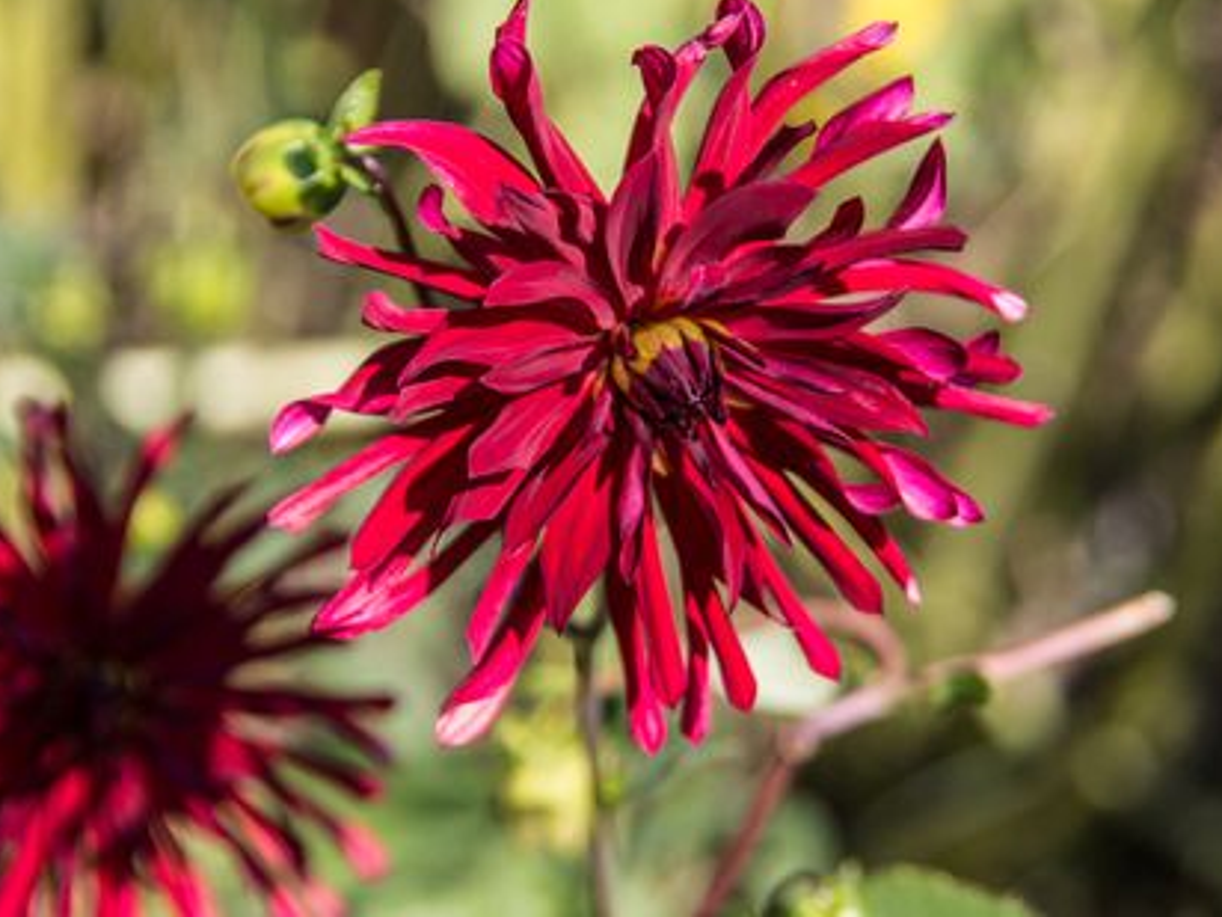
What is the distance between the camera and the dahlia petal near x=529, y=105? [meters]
0.398m
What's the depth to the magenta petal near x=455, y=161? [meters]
0.399m
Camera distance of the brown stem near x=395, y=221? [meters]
0.435m
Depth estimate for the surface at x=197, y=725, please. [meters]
0.494m
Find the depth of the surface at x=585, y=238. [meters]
0.406m
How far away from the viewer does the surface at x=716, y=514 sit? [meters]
0.421m
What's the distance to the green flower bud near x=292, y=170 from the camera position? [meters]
0.441m
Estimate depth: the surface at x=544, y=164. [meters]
0.406m
